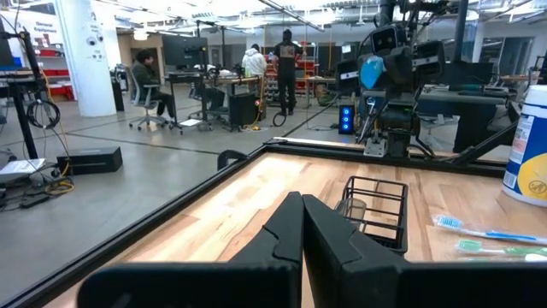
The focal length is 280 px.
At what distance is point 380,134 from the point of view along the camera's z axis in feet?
2.355

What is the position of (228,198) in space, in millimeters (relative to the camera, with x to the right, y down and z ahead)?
(-89, 79, 520)

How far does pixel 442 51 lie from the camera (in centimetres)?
47.3

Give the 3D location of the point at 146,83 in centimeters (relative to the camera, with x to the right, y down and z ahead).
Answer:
(-170.9, -96.6, 363.3)

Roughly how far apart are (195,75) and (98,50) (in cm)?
158.6

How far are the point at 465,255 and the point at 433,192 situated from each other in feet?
0.655

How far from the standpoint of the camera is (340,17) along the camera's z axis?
179.24 inches

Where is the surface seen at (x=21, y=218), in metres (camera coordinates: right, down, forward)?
(-1.668, 0.406, 1.796)

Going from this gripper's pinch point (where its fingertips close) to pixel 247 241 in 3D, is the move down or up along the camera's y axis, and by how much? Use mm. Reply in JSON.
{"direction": "down", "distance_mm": 104}

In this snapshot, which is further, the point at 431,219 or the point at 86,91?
the point at 86,91

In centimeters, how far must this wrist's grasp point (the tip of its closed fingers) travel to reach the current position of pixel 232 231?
33.7

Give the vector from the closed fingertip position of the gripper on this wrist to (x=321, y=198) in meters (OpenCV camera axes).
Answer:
(0.077, 0.060, 0.418)

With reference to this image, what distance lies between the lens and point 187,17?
15.285ft

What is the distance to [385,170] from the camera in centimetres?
65.0

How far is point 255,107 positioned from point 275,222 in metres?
3.845

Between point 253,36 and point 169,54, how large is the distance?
183.2 centimetres

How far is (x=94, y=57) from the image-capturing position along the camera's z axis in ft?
12.772

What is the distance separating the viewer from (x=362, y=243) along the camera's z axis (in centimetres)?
6.6

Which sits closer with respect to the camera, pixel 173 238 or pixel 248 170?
pixel 173 238

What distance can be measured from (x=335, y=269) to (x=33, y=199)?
8.754 feet

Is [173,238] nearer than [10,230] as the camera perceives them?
Yes

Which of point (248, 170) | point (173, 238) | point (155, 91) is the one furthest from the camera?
point (155, 91)

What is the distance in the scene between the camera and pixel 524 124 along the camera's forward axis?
0.495 metres

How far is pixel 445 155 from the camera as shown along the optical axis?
0.695m

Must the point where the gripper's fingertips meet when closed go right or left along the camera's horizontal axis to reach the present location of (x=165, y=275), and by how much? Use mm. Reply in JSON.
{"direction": "left", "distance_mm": 24}

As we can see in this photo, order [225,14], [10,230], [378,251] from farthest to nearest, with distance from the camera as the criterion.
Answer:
[225,14], [10,230], [378,251]

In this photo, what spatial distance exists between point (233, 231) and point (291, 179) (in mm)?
218
